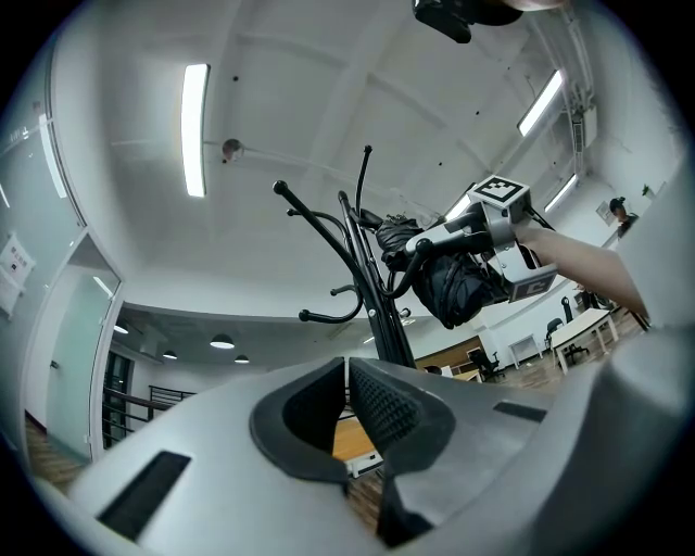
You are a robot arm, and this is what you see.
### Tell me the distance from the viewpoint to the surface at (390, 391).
0.069 m

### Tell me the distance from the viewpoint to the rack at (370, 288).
0.267 m

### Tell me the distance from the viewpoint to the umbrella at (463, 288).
0.167 m

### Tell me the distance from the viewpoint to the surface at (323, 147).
1.914 m

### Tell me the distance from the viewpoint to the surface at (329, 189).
2.415 m

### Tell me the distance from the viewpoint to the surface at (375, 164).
2.214 m

